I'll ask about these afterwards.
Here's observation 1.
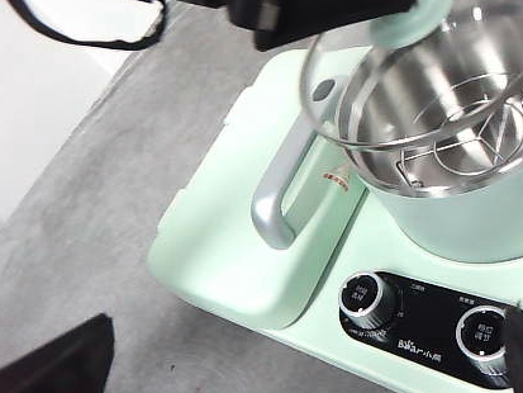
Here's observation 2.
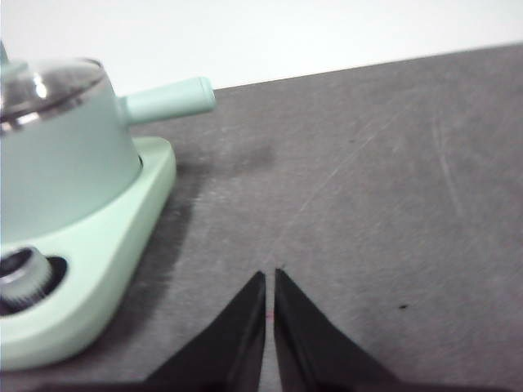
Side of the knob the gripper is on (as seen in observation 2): right
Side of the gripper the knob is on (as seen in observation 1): right
